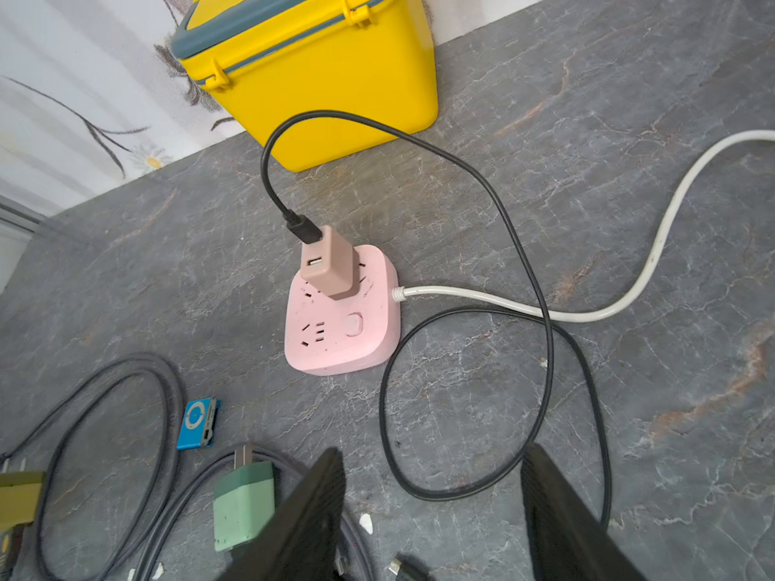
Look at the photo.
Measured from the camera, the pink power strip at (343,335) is 262mm away.
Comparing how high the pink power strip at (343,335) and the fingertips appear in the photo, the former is higher.
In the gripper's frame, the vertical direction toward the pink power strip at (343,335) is down.
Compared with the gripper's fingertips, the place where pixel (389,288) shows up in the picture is higher.
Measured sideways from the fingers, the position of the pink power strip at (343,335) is 68mm to the left.
